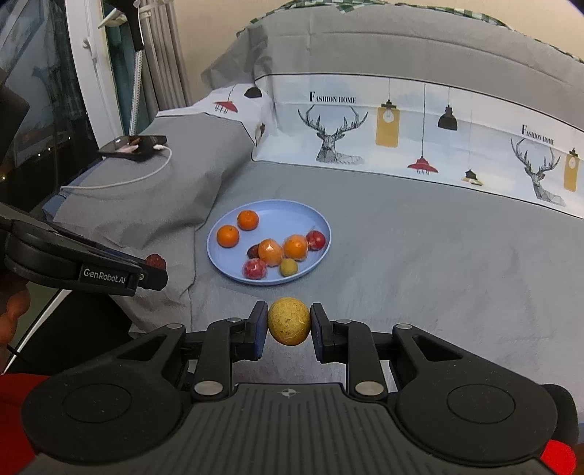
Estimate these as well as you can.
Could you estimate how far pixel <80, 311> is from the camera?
304 mm
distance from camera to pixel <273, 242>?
394 mm
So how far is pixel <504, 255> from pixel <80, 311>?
695 mm
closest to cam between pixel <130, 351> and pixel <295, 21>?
pixel <130, 351>
